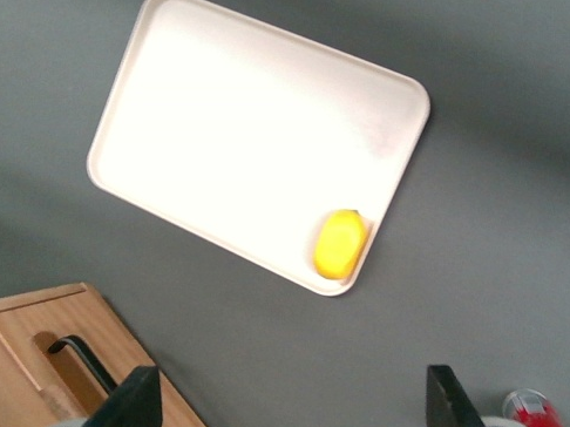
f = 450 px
Q1. Can you tell how far the spot at 291,239 is from the camera?
A1. 549 mm

Q2. Give a pixel on a yellow lemon, and its distance along the optical axis in millimetres. Write "missing" for anything that's not in the picture.
A2. 338,241, 493 mm

Q3. In this picture, how far from the camera is the cream tray at 253,113? Write "missing" for anything that's not in the picture.
A3. 557 mm

